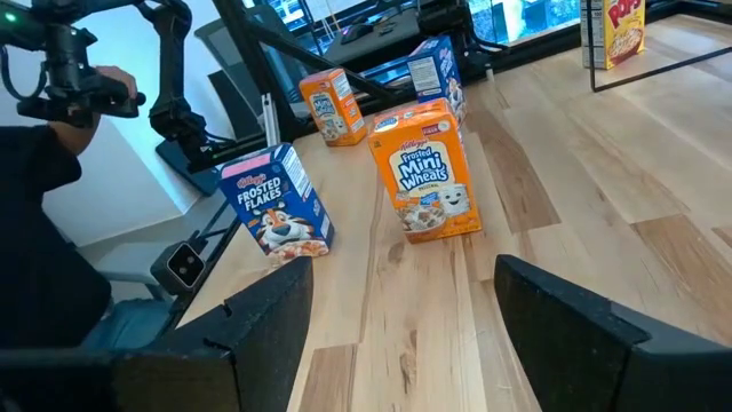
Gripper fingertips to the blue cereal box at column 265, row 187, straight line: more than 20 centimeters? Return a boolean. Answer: True
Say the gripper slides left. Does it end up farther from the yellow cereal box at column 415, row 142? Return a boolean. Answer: True
